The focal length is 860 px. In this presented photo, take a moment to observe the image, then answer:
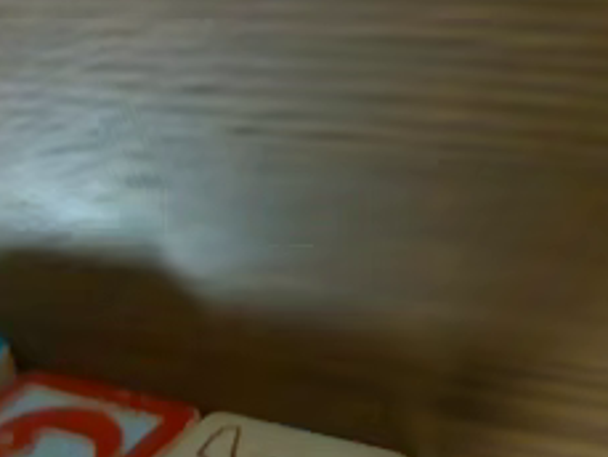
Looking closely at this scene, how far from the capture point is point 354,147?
0.292 feet

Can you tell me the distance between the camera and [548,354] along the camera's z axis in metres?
0.087

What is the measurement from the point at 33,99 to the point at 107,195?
1.4cm

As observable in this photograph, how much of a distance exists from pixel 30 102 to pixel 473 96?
0.179ft

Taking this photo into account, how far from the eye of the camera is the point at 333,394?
103 millimetres

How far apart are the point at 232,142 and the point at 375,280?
0.021 metres

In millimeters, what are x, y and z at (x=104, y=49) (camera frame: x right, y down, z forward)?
(-21, -19, 100)

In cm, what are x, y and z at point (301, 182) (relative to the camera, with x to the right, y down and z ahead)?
(0.0, -0.5, 9.4)

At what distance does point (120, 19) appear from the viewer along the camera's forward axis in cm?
9.7

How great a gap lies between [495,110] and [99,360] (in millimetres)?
67

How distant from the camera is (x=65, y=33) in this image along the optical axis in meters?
0.102

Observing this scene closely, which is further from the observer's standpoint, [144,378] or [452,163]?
[144,378]

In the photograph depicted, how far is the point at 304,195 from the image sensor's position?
9.4 centimetres

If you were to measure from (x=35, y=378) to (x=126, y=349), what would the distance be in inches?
0.63

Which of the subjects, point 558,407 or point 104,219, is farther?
point 104,219

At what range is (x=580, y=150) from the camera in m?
0.077

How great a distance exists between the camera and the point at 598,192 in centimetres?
7.8

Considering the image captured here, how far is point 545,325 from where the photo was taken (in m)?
0.085

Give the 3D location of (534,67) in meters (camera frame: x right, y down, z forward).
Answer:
(0.021, -0.014, 0.077)
